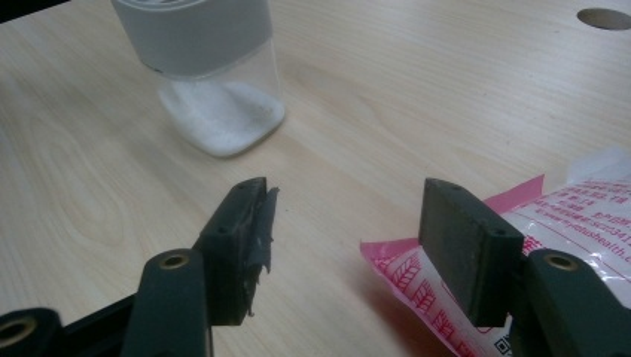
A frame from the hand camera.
depth reading for the spot at pixel <319, 31>: 0.34 m
the pink packet at <570, 229> camera depth: 0.13 m
real distance the pink packet at <570, 229> to the spot at pixel <439, 249>: 0.07 m
